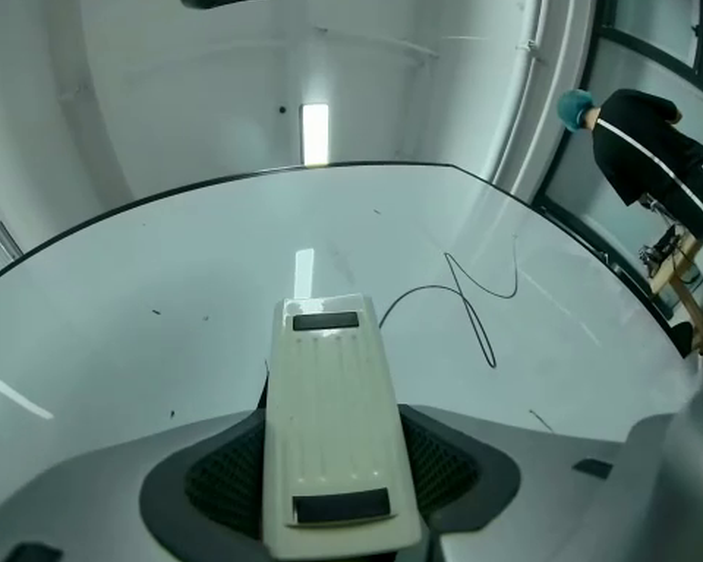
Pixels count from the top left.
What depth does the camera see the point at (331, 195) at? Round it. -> 31cm
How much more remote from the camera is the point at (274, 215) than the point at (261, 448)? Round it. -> 19cm
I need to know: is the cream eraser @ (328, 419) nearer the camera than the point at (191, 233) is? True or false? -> true
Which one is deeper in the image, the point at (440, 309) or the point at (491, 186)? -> the point at (491, 186)
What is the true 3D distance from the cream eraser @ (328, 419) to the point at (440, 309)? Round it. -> 13cm
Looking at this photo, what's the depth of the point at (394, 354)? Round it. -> 14cm
